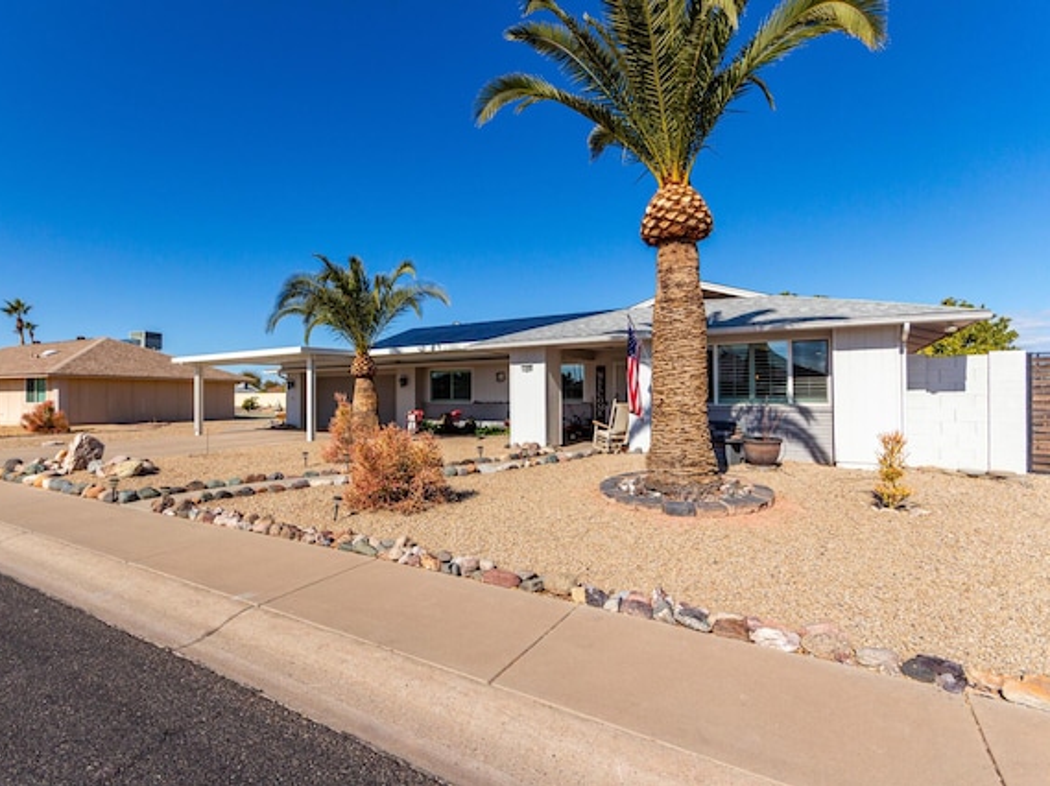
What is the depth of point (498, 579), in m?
5.078
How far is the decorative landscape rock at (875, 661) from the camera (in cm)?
351.8
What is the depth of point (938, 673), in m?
3.349
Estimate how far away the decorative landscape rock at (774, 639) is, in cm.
380.9
